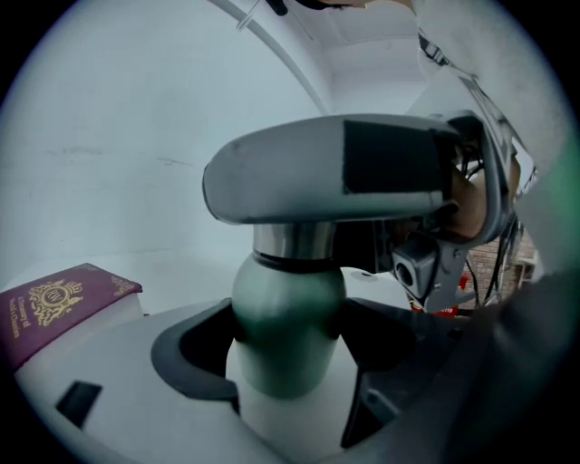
<question>delta depth the spot at (229,265) vs the travel cup located at (289,300)? Report lengths in cm.</question>
<answer>25.9 cm</answer>
<question>delta depth the spot at (199,139) vs the spot at (256,293)? Report lengths in cm.</question>
<answer>31.9 cm</answer>
<question>delta depth the spot at (207,228) vs the spot at (331,338)? Report lengths in cm.</question>
<answer>39.6 cm</answer>
<question>What's the camera's distance to the spot at (278,358)? Report lengths in cm.</question>
<answer>6.3 cm</answer>
<question>how far apart the spot at (331,338) and the travel cup located at (289,300)
Report lengths in cm.</question>
<answer>4.2 cm</answer>
<question>Tell me how far into the scene the spot at (290,339) sits, measured from the camera. Report lengths in cm.</question>
<answer>6.1 cm</answer>
